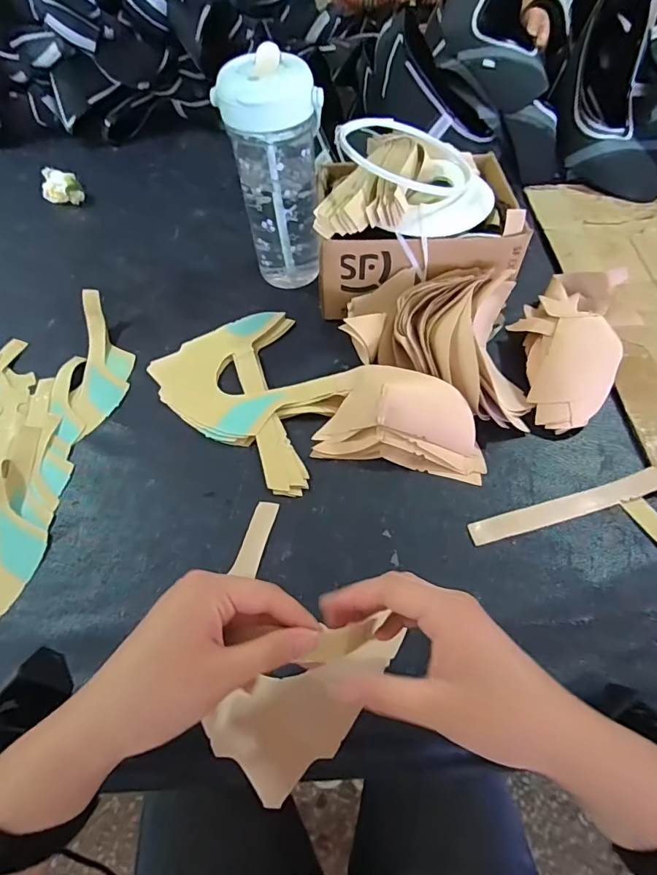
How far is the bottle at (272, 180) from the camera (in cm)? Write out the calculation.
Edges: (251, 52), (316, 279)
Real size ≈ 25.1 cm
Size in the image = √((316 - 251)² + (279 - 52)²) = 236 px
Focal length ≈ 460 px
Depth = focal length × real size / size in the image = 460 × 25.1 / 236 = 48.9 cm
